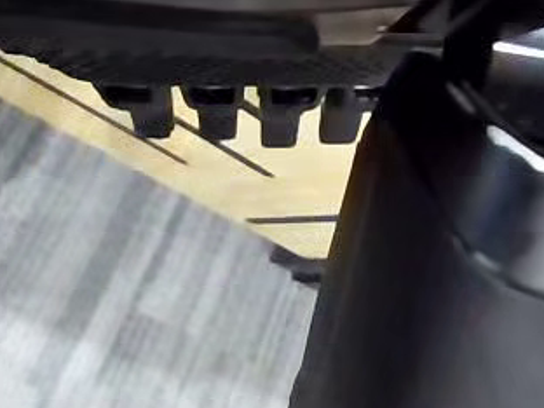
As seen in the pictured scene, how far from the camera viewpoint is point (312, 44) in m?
0.07

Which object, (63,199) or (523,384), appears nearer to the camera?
(523,384)

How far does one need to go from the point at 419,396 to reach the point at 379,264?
0.01 meters

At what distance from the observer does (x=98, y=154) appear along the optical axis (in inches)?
24.84

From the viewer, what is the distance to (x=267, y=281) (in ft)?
2.53

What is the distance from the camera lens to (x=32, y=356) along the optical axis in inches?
23.35

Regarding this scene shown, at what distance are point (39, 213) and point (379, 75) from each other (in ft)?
1.93

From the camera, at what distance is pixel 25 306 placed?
0.59m

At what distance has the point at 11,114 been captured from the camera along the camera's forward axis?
57.4 cm

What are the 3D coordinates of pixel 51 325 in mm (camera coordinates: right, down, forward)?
(-257, 141, 605)

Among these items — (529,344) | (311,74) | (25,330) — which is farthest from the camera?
(25,330)

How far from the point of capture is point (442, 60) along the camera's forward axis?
60 mm

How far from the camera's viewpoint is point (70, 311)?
2.025 feet

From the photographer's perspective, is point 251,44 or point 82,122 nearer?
point 251,44

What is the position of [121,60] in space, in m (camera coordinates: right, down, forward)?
(-0.022, -0.021, 0.075)

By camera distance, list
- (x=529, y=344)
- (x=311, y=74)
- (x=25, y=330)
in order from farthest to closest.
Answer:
(x=25, y=330)
(x=311, y=74)
(x=529, y=344)

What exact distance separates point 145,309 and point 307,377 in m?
0.63

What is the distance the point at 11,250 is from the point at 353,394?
0.60 meters

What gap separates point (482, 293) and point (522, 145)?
0.01 meters

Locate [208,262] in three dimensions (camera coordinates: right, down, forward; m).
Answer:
(-0.088, 0.081, 0.720)

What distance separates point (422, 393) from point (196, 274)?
671mm

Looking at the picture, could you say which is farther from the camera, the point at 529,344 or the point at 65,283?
the point at 65,283

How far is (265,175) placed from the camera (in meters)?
0.59
